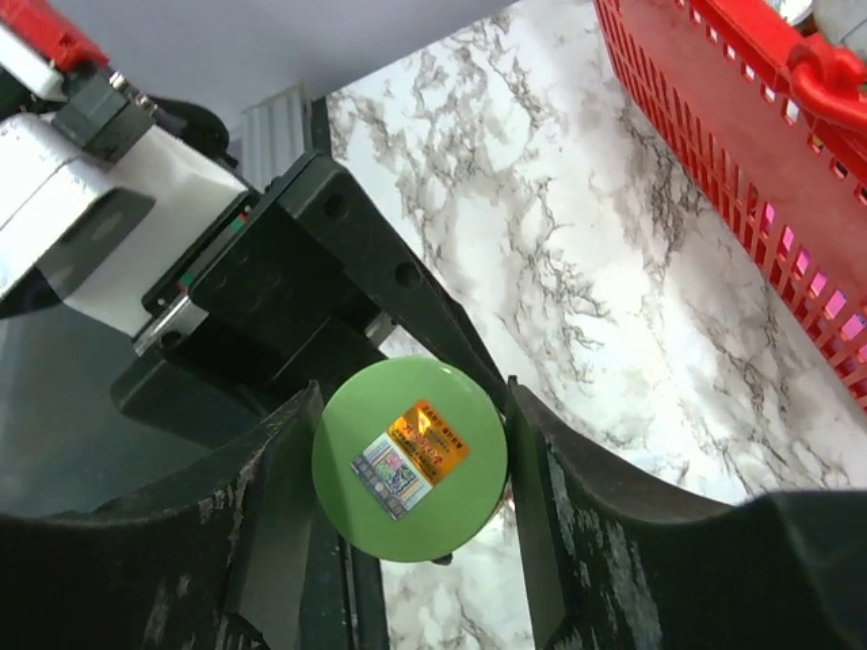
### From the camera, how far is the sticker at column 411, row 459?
12.9 centimetres

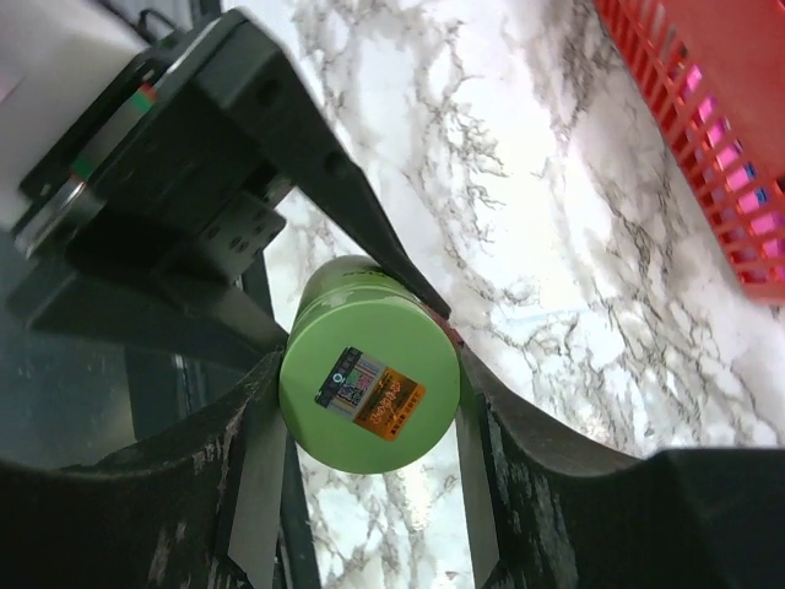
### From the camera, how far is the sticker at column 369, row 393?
12.9 centimetres

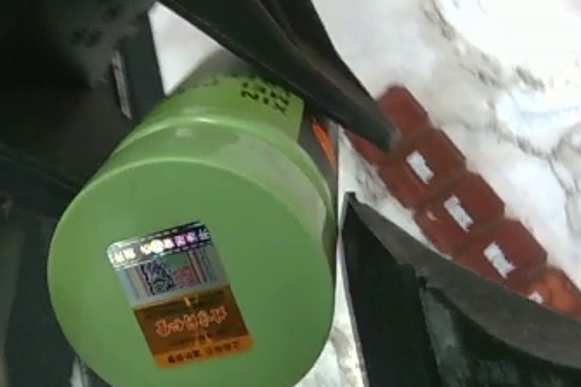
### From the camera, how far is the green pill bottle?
11.2 centimetres

